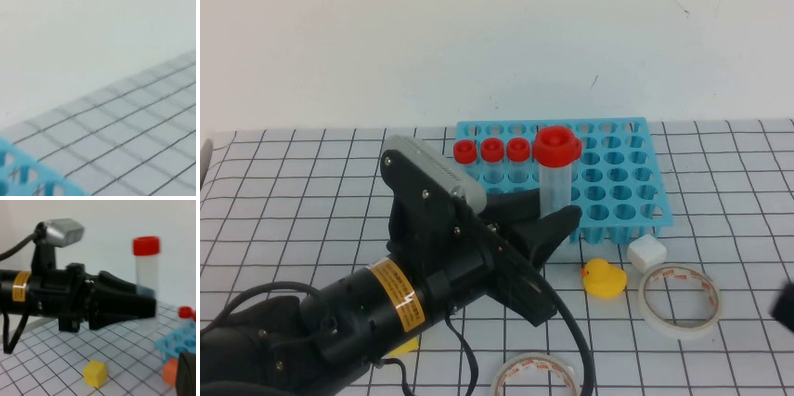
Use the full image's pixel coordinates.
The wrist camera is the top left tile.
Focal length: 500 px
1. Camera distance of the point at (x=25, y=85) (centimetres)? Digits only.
58.8
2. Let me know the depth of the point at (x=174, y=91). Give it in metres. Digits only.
0.729
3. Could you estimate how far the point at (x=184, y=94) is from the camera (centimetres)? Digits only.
72.1
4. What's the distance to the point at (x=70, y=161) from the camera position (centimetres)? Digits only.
53.9
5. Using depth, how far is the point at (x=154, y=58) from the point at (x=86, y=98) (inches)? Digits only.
6.5
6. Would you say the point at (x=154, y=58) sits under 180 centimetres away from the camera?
Yes.
